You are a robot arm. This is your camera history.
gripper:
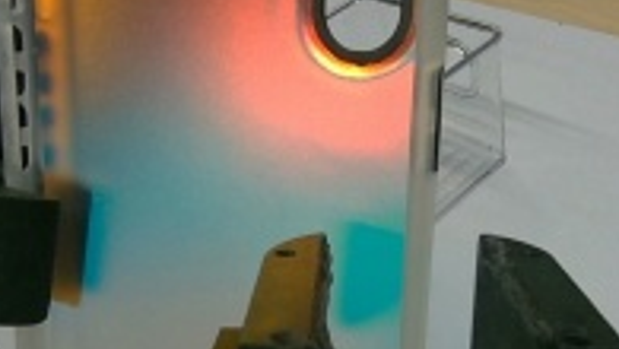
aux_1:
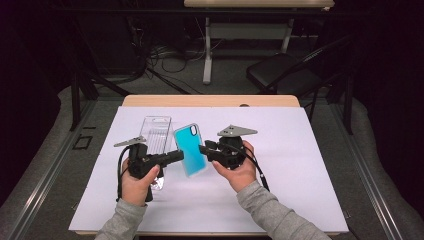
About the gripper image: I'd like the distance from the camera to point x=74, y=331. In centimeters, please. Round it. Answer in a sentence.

The camera is 15 cm from point x=74, y=331.

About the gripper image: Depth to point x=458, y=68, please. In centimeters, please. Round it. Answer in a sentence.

Point x=458, y=68 sits about 31 cm away.

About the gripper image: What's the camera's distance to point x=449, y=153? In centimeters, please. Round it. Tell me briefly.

About 37 cm.

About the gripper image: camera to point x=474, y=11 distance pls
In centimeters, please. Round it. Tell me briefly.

Roughly 49 cm from the viewpoint.

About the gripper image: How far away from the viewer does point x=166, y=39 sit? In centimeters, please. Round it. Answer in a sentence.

I'd say 14 cm.

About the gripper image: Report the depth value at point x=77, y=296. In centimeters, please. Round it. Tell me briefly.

Roughly 15 cm from the viewpoint.

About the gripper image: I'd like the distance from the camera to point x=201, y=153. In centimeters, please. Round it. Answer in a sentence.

The depth is 15 cm.

